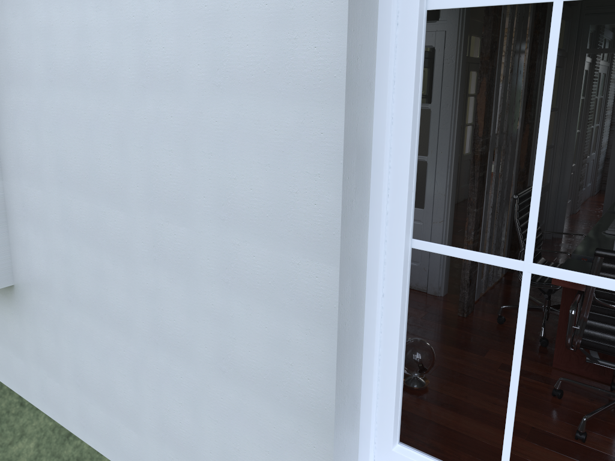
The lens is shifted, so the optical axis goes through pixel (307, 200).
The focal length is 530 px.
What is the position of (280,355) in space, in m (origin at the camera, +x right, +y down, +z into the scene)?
(-0.09, 0.51, 1.76)

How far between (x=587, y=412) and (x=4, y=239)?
10.8ft

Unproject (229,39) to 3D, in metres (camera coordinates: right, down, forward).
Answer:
(-0.24, -0.50, 1.66)

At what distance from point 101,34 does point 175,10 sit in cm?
44

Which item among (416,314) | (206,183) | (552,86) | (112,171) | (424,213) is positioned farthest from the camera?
(424,213)

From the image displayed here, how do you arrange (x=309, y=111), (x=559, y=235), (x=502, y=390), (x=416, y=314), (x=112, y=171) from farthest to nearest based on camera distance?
1. (x=559, y=235)
2. (x=416, y=314)
3. (x=502, y=390)
4. (x=112, y=171)
5. (x=309, y=111)

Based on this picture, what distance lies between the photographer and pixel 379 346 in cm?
136

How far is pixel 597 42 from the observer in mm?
5845

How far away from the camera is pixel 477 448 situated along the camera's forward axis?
8.74 ft

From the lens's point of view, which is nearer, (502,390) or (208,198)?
(208,198)

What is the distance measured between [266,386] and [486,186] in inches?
117

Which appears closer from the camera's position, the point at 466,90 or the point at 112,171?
the point at 112,171

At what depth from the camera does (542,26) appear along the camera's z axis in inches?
185

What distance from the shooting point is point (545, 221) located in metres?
6.23

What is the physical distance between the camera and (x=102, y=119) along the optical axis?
213 cm

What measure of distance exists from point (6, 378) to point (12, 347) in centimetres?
27

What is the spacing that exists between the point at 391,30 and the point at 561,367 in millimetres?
3015

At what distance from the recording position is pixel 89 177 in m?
2.25

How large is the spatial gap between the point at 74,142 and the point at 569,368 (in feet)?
10.4

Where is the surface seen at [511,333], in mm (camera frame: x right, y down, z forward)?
(1497, 974, 3904)

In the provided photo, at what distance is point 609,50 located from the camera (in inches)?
226

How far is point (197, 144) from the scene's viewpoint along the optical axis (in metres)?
1.82

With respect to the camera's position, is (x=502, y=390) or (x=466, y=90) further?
(x=466, y=90)
